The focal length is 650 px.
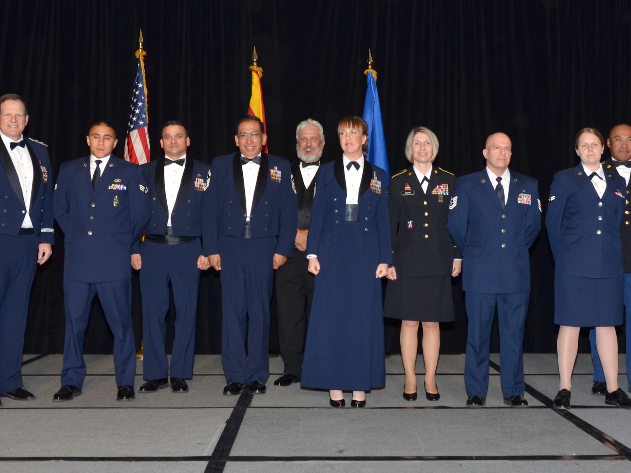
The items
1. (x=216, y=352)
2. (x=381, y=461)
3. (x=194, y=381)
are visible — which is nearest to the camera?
(x=381, y=461)

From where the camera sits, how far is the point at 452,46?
595 cm

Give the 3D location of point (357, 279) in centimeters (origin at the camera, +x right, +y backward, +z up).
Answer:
(24, -365, -24)

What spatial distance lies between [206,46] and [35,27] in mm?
1517

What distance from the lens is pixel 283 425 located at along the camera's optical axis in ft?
10.5

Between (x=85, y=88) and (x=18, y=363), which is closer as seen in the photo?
(x=18, y=363)

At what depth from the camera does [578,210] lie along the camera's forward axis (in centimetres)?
363

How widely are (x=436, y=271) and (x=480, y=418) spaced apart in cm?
86

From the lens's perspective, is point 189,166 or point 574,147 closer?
point 189,166

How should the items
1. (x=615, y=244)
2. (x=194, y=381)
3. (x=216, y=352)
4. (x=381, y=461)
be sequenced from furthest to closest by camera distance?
(x=216, y=352) → (x=194, y=381) → (x=615, y=244) → (x=381, y=461)

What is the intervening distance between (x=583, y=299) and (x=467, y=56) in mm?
3097

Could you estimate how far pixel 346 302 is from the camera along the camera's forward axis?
366 cm

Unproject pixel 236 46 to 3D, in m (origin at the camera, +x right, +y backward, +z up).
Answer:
(-0.70, -5.93, 1.71)

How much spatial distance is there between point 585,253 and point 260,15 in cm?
374

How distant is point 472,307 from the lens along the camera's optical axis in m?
3.67

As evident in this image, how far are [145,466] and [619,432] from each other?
84.4 inches

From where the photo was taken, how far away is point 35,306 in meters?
5.86

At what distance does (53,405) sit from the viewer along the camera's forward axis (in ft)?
12.2

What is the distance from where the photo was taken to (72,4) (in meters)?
5.97

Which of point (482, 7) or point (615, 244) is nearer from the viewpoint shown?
point (615, 244)

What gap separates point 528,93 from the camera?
5.93 meters

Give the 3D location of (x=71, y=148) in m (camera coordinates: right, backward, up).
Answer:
(-2.17, -5.92, 0.78)

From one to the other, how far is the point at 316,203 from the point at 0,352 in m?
2.05
